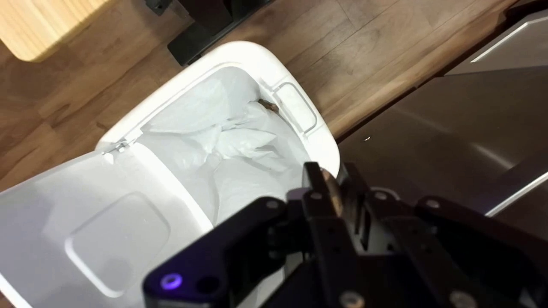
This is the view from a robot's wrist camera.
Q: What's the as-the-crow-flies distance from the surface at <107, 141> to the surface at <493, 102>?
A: 0.714 m.
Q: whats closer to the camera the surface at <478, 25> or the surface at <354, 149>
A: The surface at <354, 149>.
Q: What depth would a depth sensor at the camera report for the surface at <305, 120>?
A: 0.523 m.
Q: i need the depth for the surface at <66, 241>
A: 0.384 m.
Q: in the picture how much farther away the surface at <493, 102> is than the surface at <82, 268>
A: 0.224 m.
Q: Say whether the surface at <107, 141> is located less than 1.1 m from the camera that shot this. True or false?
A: True.
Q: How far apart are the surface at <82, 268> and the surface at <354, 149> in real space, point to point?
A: 0.689 m.
